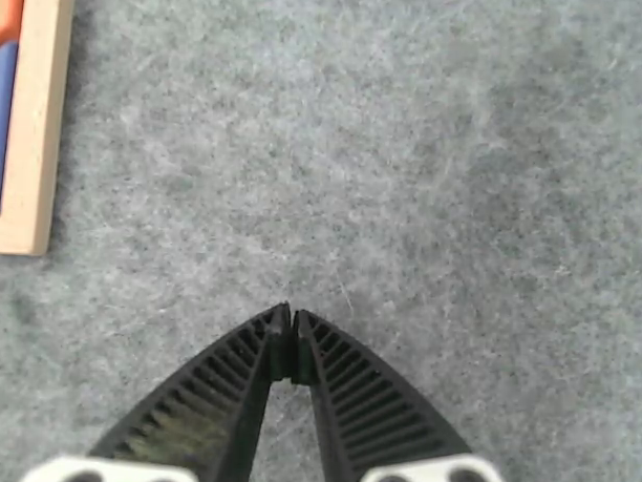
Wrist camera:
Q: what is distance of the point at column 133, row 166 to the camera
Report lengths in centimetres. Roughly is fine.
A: 14 centimetres
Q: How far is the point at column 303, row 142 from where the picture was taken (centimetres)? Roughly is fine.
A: 14 centimetres
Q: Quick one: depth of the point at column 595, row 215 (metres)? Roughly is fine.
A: 0.15 metres
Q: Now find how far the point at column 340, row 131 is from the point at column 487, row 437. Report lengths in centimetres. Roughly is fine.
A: 10 centimetres
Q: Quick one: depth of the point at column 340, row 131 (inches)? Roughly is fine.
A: 6 inches
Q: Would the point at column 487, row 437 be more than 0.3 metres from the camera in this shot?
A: No
